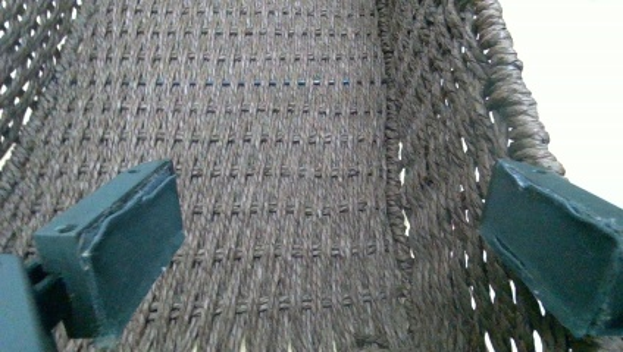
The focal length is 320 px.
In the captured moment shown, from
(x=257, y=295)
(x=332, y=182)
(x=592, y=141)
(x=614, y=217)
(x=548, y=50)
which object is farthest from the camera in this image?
(x=548, y=50)

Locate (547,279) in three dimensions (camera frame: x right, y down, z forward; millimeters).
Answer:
(53, 23, 72)

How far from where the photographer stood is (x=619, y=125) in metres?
0.250

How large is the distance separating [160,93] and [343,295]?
191 millimetres

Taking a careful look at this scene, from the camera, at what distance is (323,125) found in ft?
0.756

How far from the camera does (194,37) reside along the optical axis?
260 mm

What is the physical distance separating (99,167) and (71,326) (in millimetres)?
176

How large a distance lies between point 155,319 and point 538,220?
0.182m

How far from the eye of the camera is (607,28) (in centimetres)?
29.6

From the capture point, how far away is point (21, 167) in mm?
204

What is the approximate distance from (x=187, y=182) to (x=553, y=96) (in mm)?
291

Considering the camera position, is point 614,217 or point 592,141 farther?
point 592,141

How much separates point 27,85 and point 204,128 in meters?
0.123

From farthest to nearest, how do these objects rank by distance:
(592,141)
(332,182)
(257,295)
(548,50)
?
(548,50)
(592,141)
(332,182)
(257,295)

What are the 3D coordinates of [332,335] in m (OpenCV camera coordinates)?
(0.012, 0.087, 0.173)

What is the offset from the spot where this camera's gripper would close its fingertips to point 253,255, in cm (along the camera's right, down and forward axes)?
(-4.4, 4.5, 7.8)

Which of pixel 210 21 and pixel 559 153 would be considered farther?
pixel 210 21

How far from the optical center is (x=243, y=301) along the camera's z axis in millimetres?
179

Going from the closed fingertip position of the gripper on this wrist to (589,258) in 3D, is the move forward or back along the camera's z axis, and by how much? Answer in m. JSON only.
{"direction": "back", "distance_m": 0.049}

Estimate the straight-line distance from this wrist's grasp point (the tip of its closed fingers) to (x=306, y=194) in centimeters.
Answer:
9.8

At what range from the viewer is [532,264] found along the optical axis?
0.075 m

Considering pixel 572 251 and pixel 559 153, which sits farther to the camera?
pixel 559 153

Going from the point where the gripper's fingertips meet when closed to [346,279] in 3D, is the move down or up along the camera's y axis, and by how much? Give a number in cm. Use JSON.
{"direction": "down", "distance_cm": 5.8}

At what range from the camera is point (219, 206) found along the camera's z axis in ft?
0.660

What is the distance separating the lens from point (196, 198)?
0.662ft

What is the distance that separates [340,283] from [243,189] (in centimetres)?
8.4

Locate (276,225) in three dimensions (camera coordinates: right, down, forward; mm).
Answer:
(-22, 30, 199)
